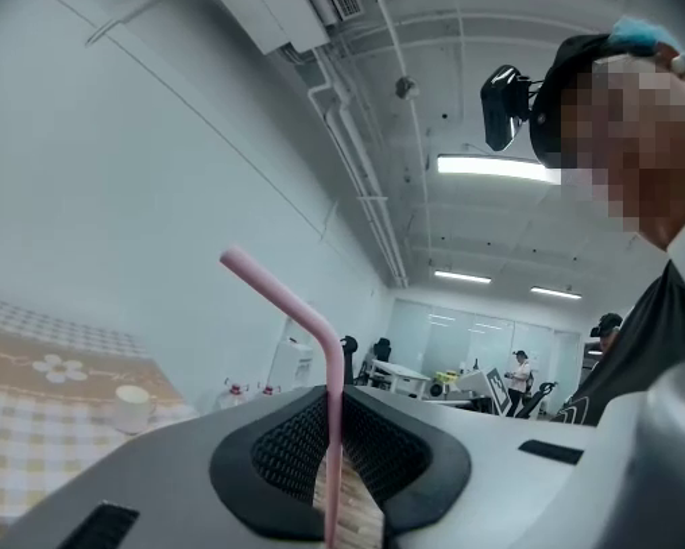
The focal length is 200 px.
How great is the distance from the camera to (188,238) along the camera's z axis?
1012 mm

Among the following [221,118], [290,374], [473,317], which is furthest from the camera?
[473,317]

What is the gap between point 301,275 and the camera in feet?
6.709

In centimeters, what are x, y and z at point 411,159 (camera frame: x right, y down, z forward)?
(97.9, -161.7, 260.6)

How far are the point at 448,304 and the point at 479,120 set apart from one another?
4.011 m

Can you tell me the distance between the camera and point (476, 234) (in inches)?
145.73

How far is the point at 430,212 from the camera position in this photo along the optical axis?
11.724ft

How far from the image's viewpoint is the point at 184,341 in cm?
102.9

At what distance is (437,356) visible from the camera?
438.8 centimetres

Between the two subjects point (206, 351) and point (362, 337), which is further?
point (362, 337)

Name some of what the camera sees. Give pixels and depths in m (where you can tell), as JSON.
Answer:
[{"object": "straw", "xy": [332, 397], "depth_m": 0.096}, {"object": "cup", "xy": [131, 408]}]

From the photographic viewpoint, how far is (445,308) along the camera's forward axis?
468.8cm

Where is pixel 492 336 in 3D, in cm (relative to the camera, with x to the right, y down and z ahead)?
(356.6, 142.6, 409.4)

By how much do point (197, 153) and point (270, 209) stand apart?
692mm

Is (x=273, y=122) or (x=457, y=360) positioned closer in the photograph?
(x=273, y=122)

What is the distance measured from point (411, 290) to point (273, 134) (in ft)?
15.126

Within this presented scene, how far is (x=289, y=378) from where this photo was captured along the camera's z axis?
5.561 feet

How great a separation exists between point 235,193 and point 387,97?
186.5 cm
